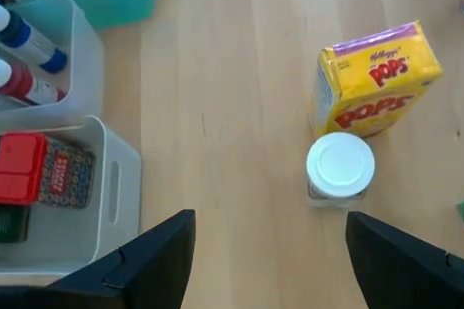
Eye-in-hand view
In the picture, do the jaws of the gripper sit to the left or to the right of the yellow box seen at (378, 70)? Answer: Left.
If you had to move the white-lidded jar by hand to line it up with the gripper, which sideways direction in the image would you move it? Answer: Left.
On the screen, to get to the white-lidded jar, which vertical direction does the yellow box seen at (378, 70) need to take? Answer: Down.
